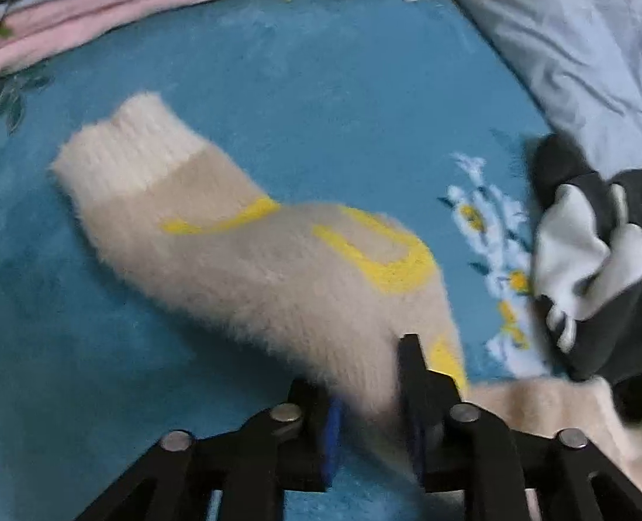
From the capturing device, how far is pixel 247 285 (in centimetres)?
12.0

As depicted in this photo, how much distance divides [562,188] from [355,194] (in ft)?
0.655

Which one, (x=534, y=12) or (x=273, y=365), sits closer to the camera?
(x=273, y=365)

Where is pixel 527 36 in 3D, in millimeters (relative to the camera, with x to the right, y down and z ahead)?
(242, -273, 317)

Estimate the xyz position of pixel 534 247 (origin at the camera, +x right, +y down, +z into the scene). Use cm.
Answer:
(18.6, -1.1, 27.5)

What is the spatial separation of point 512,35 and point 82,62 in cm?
44.2

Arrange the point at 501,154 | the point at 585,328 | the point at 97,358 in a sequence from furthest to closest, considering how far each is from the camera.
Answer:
the point at 501,154 → the point at 585,328 → the point at 97,358

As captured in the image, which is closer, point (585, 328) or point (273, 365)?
point (273, 365)

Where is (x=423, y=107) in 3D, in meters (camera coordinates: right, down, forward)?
(0.082, -0.126, 0.267)

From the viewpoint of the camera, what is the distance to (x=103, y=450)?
13.0 cm

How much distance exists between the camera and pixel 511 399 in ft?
0.653

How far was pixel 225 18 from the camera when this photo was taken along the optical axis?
0.715ft

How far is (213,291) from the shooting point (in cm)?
12.5

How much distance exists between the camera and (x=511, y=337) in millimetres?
239

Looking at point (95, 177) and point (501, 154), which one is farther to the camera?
point (501, 154)

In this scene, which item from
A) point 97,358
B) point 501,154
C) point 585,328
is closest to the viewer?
point 97,358

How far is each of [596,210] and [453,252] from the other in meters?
0.169

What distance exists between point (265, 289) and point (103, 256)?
0.091 metres

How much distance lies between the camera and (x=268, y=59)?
22.2 cm

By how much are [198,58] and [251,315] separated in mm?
185

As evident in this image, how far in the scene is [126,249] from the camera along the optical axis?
14.3 cm

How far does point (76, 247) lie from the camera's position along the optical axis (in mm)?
150

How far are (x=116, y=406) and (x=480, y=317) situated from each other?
231mm
